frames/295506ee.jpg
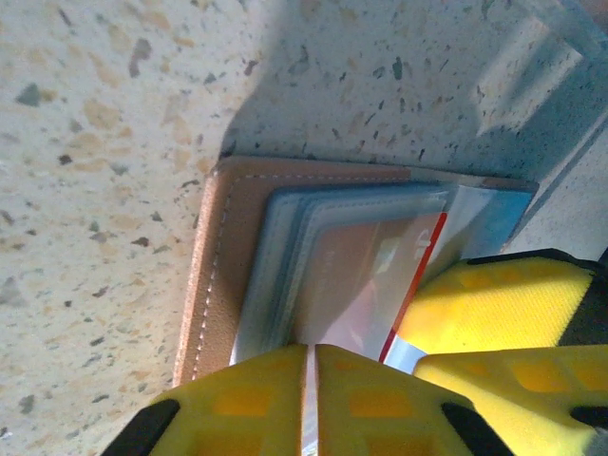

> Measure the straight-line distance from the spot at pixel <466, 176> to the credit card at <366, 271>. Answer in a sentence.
Measured in 3D, the distance from the spot at pixel <466, 176> to the credit card at <366, 271> is 5.2 centimeters.
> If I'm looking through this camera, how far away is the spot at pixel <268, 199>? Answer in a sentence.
In camera coordinates, the spot at pixel <268, 199> has a depth of 7.3 centimeters.
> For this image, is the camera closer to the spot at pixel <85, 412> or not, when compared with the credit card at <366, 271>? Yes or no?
yes
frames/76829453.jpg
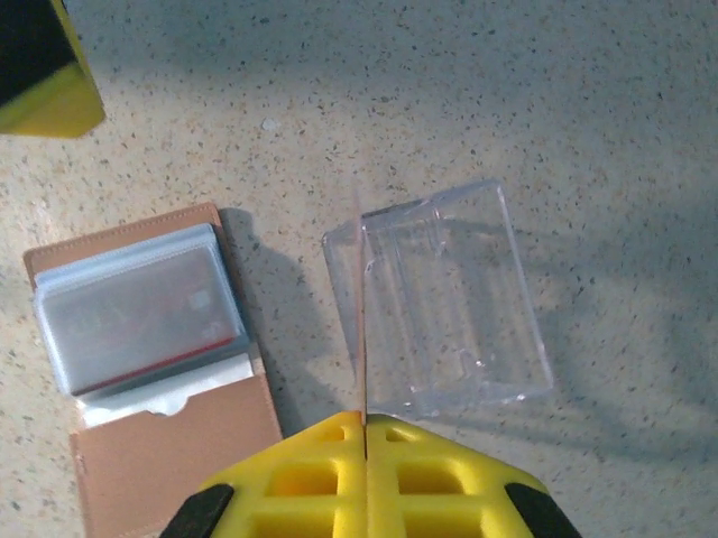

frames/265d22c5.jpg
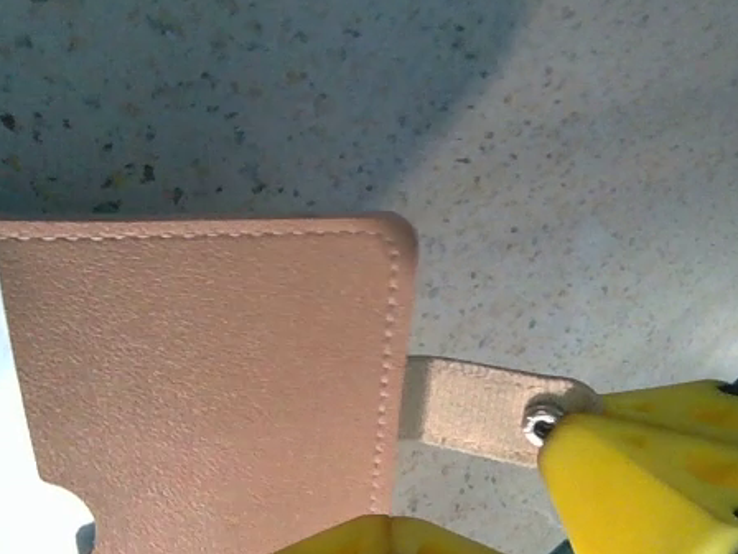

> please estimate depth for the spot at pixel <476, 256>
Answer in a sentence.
The image puts the spot at pixel <476, 256> at a depth of 19.6 centimeters.
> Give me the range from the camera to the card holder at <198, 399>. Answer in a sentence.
The image puts the card holder at <198, 399> at a depth of 10.0 centimeters.
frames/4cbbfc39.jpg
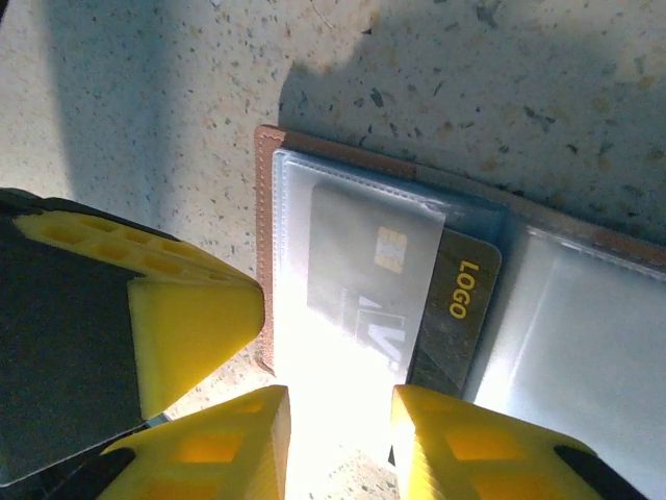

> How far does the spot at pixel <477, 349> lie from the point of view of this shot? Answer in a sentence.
Seen from the camera, the spot at pixel <477, 349> lies at a depth of 9.7 centimeters.
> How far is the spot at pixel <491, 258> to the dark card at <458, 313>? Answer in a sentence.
The Euclidean distance from the spot at pixel <491, 258> to the dark card at <458, 313> measures 1.6 centimeters.
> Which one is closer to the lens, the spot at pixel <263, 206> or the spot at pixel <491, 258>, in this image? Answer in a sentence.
Between the spot at pixel <263, 206> and the spot at pixel <491, 258>, the one closer to the camera is the spot at pixel <491, 258>.
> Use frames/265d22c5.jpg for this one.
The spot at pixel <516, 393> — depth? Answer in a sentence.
The distance between the lens and the spot at pixel <516, 393> is 12.7 centimeters.
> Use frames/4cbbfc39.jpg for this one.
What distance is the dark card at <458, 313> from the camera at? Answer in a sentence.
The distance from the camera to the dark card at <458, 313> comes out to 9.7 centimeters.
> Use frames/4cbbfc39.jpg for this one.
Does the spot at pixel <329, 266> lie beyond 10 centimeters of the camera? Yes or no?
yes
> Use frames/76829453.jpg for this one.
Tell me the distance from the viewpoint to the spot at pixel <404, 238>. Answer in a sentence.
The spot at pixel <404, 238> lies at roughly 26.2 centimeters from the camera.
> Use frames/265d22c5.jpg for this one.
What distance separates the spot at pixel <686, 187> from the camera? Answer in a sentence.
From where the picture was taken, the spot at pixel <686, 187> is about 28.8 centimeters away.
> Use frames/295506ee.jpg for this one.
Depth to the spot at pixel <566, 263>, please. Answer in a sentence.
As far as I can tell, the spot at pixel <566, 263> is 13.0 centimeters from the camera.
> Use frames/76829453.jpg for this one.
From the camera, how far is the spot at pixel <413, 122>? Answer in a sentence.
The spot at pixel <413, 122> sits 26.7 centimeters from the camera.
